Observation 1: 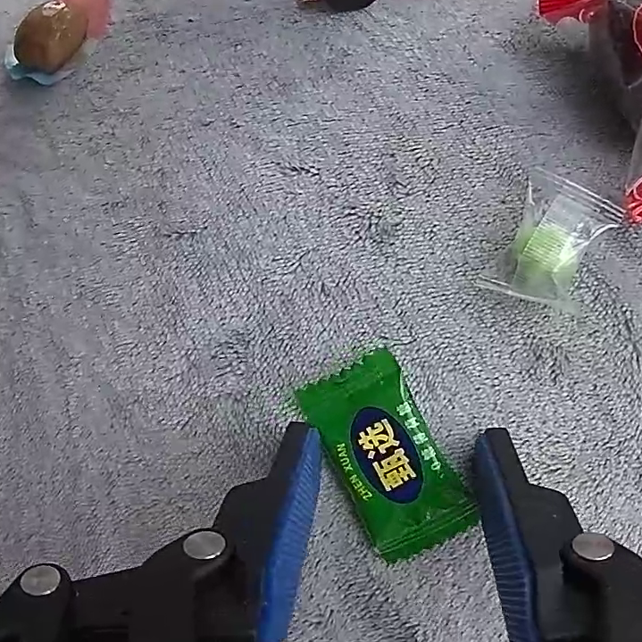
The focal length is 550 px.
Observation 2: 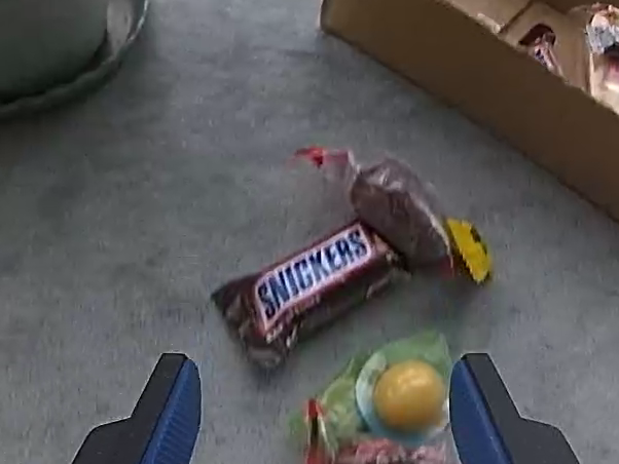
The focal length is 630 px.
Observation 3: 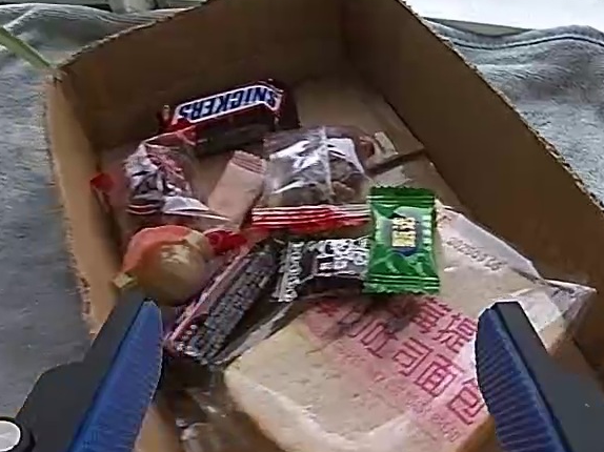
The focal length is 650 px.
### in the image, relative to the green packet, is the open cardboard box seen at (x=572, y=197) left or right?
right

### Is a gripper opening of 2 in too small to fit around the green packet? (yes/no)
no

